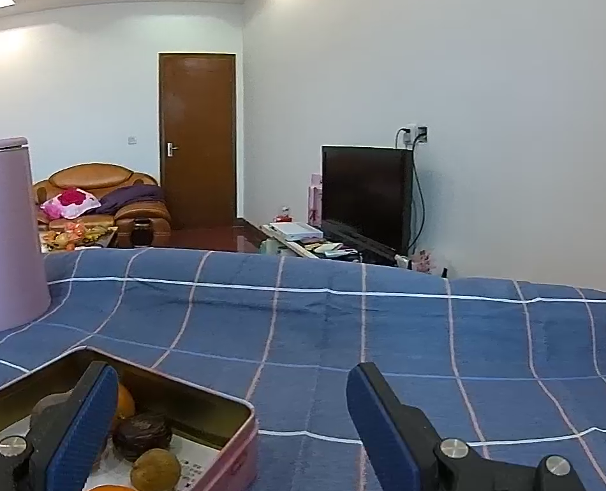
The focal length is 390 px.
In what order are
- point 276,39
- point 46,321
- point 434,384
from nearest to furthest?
1. point 434,384
2. point 46,321
3. point 276,39

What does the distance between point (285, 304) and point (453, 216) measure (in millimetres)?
1315

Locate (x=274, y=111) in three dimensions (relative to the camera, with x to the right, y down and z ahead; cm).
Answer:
(-22.4, -119.9, 337.1)

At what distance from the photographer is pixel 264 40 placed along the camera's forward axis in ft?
11.306

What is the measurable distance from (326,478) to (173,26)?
465.6 cm

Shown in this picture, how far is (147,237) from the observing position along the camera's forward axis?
3105mm

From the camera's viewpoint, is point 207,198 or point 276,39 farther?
point 207,198

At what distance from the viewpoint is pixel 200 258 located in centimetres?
43.3

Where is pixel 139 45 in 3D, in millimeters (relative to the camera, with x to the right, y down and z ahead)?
(-1709, -2266, 3668)

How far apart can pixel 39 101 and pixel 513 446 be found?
181.10 inches

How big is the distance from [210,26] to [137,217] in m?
2.492

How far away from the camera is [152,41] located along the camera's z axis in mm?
3712

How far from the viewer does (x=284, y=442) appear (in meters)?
0.235

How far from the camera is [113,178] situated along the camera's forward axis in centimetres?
350.0

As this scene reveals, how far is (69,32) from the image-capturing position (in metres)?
3.307

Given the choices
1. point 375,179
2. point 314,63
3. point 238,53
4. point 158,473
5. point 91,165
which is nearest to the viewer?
point 158,473

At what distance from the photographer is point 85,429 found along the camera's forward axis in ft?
0.260

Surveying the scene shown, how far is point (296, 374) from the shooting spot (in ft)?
1.046

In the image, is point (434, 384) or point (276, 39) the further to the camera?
point (276, 39)

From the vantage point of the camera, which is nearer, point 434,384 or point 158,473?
point 158,473

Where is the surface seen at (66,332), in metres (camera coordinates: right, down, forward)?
(-0.245, 0.091, 0.349)

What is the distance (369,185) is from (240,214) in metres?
2.918

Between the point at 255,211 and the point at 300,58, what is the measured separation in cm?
179.8
